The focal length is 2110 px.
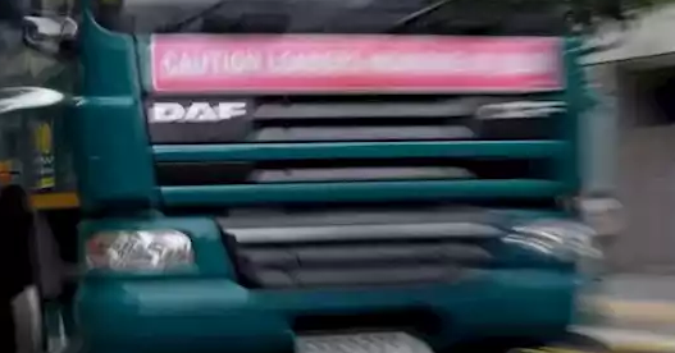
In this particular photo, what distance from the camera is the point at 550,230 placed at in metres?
9.19

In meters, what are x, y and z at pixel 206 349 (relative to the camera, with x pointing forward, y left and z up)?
(8.67, 0.54, -0.71)

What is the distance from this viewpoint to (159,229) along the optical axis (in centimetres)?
856

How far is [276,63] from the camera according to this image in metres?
8.68

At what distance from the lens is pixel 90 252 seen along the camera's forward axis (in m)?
8.69

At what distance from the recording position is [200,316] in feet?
28.1

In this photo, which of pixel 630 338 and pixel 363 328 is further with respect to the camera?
pixel 630 338

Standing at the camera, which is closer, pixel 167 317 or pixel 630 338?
pixel 167 317

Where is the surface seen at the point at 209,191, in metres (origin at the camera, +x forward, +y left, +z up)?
(8.62, 0.52, -0.06)

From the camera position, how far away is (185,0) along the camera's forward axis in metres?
8.65

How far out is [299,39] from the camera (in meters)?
8.71

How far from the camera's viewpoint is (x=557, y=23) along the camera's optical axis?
9268 millimetres

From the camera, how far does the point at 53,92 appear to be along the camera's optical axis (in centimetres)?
905

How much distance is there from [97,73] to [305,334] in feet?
4.55

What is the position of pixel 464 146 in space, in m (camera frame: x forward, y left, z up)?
(9.04, -0.54, 0.13)

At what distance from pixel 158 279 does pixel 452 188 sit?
1340 millimetres

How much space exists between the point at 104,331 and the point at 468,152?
5.69ft

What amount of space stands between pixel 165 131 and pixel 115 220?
422 millimetres

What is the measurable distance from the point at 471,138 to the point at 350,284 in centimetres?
84

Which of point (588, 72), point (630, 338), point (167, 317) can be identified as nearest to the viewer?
point (167, 317)

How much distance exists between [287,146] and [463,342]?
117cm

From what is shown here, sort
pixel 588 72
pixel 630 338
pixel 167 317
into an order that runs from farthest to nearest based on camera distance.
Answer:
pixel 630 338, pixel 588 72, pixel 167 317
